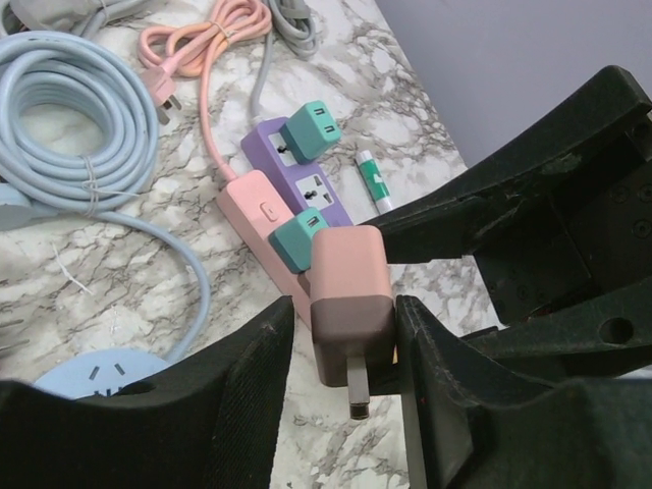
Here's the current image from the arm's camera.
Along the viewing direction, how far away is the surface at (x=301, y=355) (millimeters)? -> 388 millimeters
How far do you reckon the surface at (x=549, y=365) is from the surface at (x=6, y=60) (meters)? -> 0.323 meters
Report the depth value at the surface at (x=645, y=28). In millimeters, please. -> 518 millimeters
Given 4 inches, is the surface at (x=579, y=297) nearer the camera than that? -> no
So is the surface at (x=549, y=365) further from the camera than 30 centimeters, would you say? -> no
